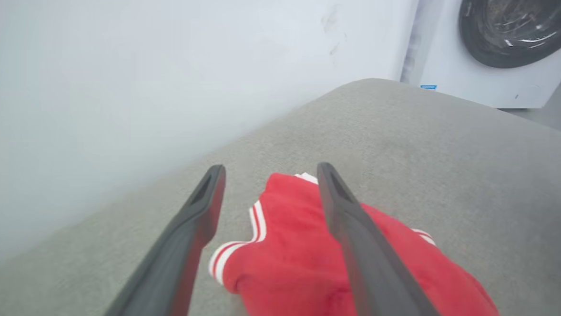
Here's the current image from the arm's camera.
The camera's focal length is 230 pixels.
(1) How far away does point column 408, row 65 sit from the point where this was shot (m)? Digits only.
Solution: 1.111
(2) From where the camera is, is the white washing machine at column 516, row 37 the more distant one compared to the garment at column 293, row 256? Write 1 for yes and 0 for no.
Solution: 1
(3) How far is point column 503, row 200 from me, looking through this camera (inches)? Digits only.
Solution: 11.0
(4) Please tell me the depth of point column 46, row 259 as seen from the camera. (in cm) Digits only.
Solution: 25.4
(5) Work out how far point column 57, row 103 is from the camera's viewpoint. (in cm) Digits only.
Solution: 36.7
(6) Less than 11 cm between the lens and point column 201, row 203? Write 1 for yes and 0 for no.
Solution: 1
